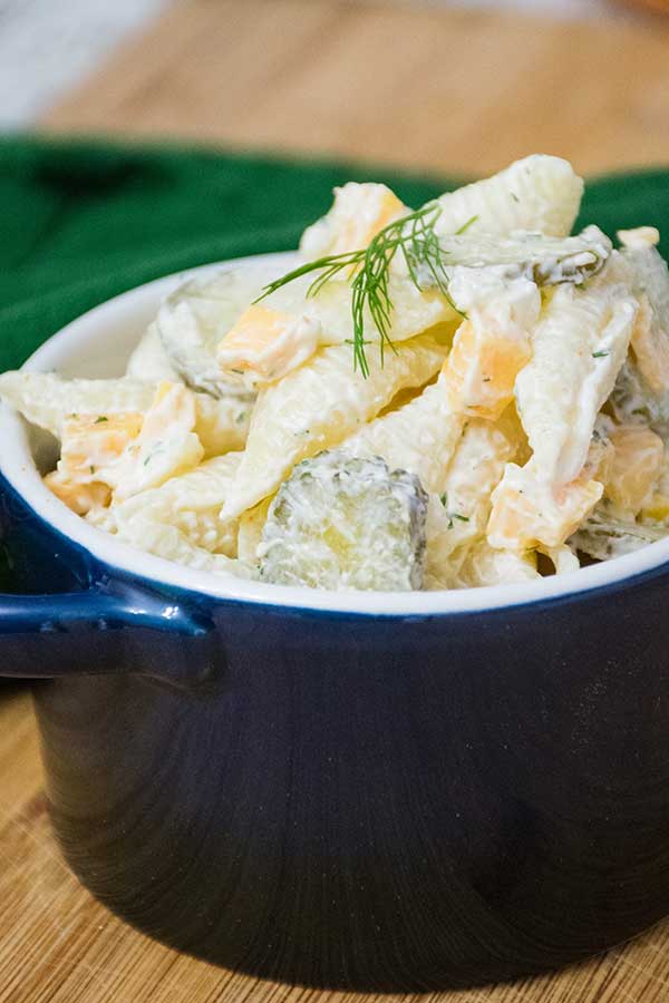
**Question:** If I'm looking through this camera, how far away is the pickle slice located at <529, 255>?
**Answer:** approx. 33.1 cm

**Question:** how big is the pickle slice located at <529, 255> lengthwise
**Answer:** approx. 2.8 cm

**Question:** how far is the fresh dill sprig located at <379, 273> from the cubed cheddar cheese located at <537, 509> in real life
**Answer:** approx. 4.5 cm

